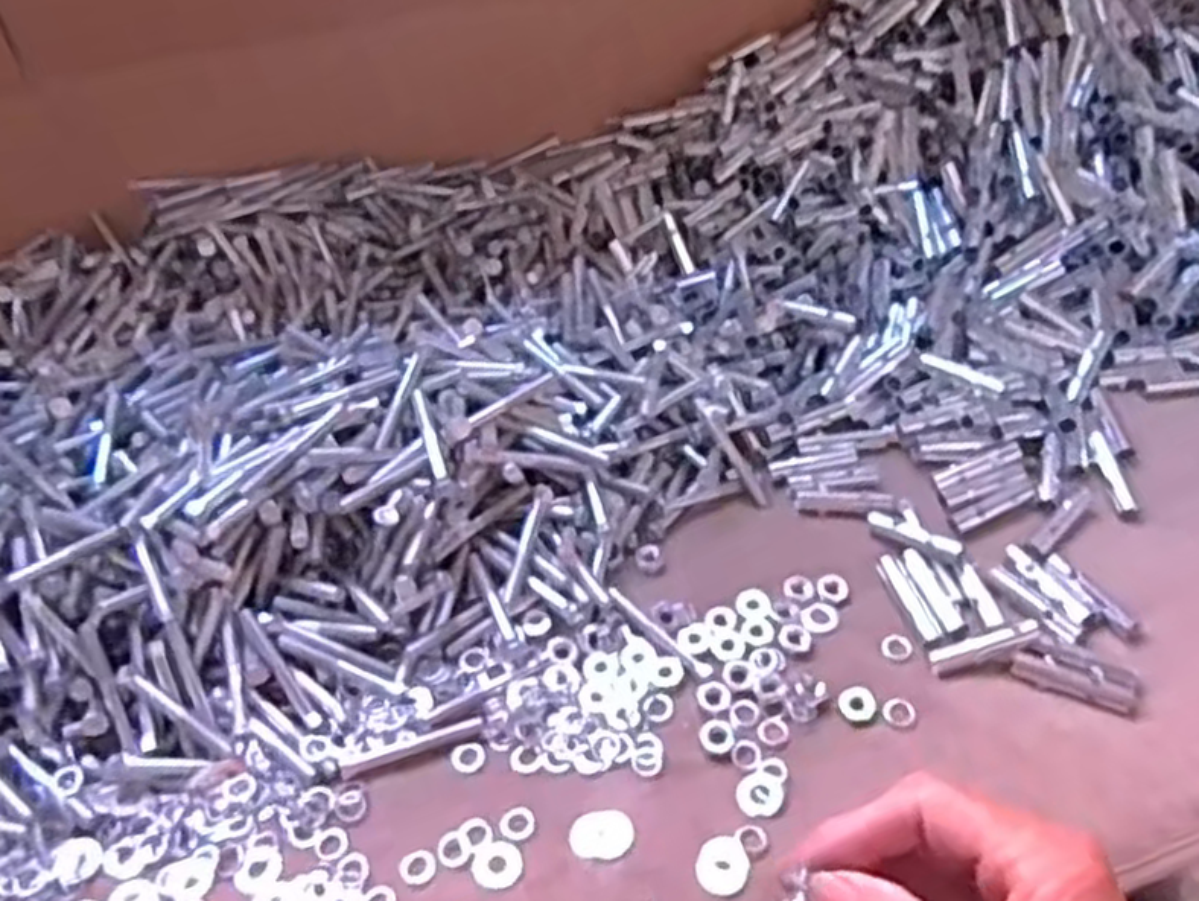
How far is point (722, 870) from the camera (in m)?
0.352
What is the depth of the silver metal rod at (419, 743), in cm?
39.6
